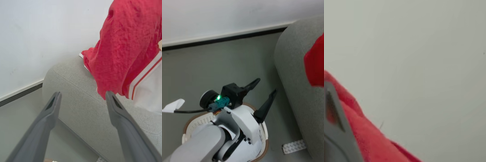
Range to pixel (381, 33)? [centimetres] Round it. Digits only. 64
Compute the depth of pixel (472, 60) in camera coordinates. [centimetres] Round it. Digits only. 77
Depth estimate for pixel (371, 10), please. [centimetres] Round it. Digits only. 62
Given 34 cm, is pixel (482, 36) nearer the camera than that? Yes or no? no
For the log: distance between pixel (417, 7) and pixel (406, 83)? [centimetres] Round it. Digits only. 18
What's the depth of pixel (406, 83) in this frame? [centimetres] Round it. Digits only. 69
